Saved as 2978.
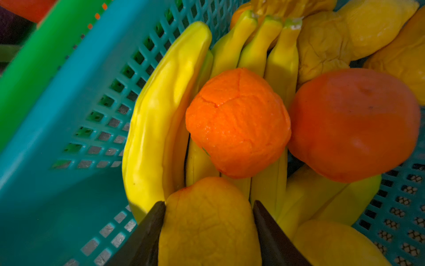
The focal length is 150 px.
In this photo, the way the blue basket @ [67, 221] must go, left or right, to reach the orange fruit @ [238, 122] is right.
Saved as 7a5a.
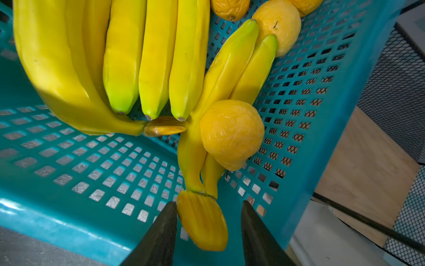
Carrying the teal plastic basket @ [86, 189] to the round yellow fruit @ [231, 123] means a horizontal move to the right in the frame.
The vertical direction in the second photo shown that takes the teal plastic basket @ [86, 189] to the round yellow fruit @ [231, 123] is up.
